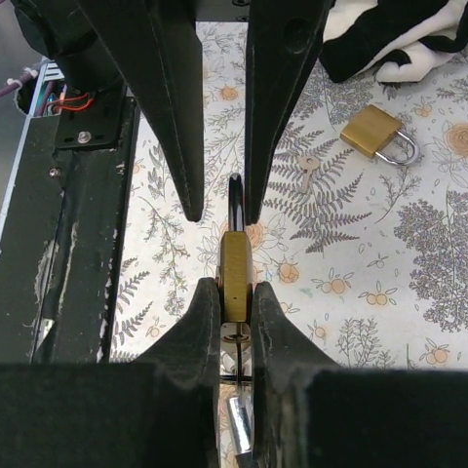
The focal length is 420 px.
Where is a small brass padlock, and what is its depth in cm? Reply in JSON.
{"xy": [370, 131], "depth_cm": 40.4}
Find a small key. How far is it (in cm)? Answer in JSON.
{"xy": [308, 163], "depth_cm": 41.6}
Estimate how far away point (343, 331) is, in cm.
34.4
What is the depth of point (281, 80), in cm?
12.1
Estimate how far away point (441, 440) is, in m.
0.031
